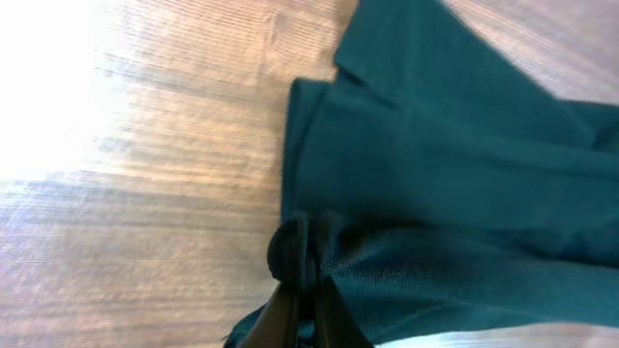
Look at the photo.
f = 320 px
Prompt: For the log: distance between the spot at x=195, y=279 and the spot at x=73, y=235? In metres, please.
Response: 0.060 m

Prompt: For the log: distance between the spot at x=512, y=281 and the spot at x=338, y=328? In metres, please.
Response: 0.207 m

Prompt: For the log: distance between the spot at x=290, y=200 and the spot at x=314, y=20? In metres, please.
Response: 0.099 m

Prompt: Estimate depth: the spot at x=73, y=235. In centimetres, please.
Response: 14.2 cm

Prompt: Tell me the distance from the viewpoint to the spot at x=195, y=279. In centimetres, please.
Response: 16.5 cm

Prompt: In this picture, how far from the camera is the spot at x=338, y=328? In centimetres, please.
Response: 6.1 cm

